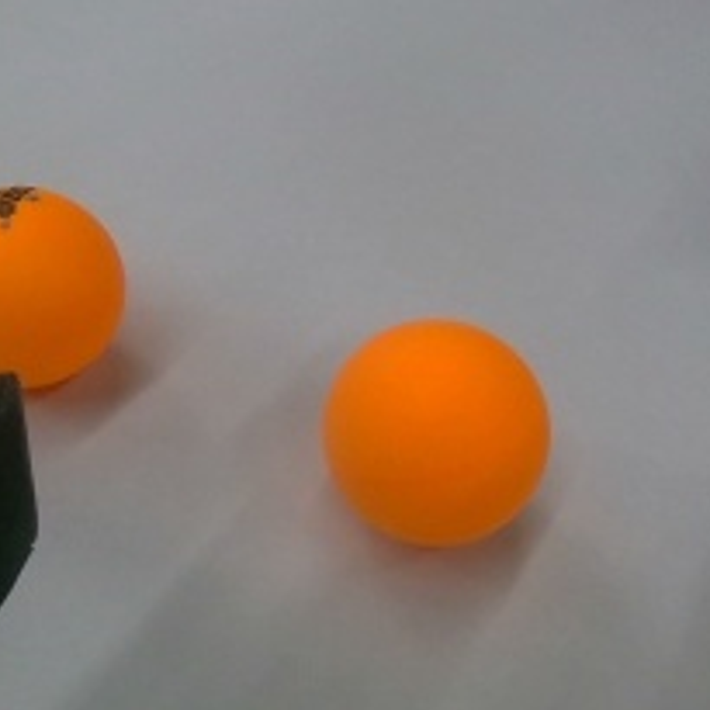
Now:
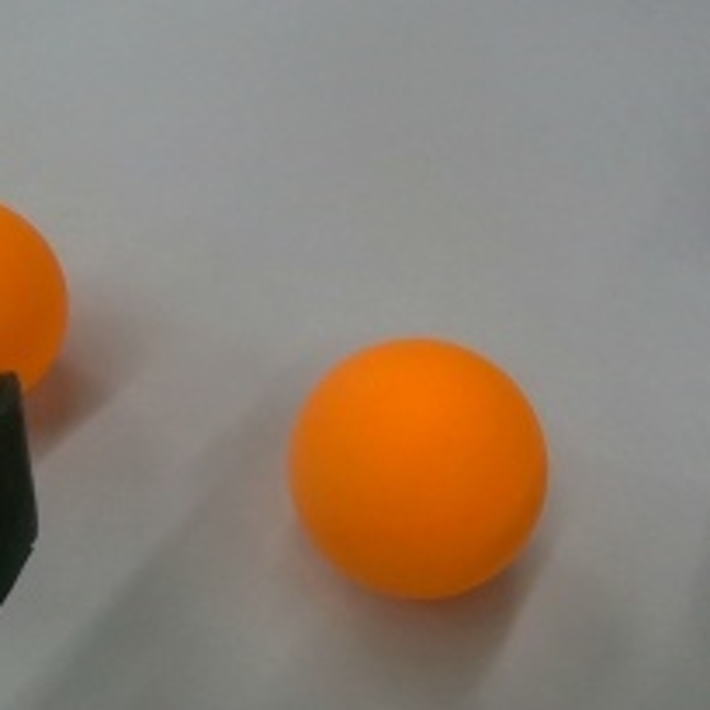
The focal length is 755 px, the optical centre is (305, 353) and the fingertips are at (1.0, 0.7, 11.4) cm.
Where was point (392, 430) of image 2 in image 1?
[415, 397]
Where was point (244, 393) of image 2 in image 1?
[279, 374]
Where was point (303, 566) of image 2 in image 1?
[330, 527]
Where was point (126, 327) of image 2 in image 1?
[177, 310]
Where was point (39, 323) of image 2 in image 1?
[100, 307]
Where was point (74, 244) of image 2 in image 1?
[134, 236]
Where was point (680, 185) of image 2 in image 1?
[680, 201]
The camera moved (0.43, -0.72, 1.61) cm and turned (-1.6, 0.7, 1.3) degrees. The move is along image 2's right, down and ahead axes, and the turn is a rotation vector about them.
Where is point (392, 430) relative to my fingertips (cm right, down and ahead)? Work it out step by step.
Match in image 1: (415, 397)
Lens distortion: small
Without the rotation = (415, 397) rotated by (1.6, -0.7, -1.3) degrees = (406, 373)
Shift in y = 373 − 430 = -57 px
Pixels from centre = 373 − 353 = 20 px
Depth = (focal length × move down − pixels from centre × move ahead) / shift = (755 × (-0.72) − 20 × 1.61) / (-57) = (-543.6 − 32.2) / (-57) = -575.8 / (-57) = 10.1 cm
Right of the camera = (x − centre x) × depth / focal length = (392 − 305) × 10.1 / 755 = 1.2 cm
Down from the camera = (y − centre y) × depth / focal length = (430 − 353) × 10.1 / 755 = 1.0 cm
From the fingertips = (right, down, depth) − fingertips = (1.2, 1.0, 10.1) − (1.0, 0.7, 11.4) = (0.2, 0.3, -1.3) cm
Between the fingers? yes
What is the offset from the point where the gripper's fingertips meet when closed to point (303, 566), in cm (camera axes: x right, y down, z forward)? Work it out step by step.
Match in image 1: (330, 527)
Lens distortion: small
Without the rotation = (330, 527) rotated by (1.6, -0.7, -1.3) degrees = (324, 504)
Shift in y = 504 − 566 = -62 px
Pixels from centre = 504 − 353 = 151 px
Depth = (focal length × move down − pixels from centre × move ahead) / shift = (755 × (-0.72) − 151 × 1.61) / (-62) = (-543.6 − 243.11) / (-62) = -786.71 / (-62) = 12.7 cm
Right of the camera = (x − centre x) × depth / focal length = (303 − 305) × 12.7 / 755 = 0.0 cm
Down from the camera = (y − centre y) × depth / focal length = (566 − 353) × 12.7 / 755 = 3.6 cm
From the fingertips = (right, down, depth) − fingertips = (0.0, 3.6, 12.7) − (1.0, 0.7, 11.4) = (-1.0, 2.9, 1.3) cm
Between the fingers? no
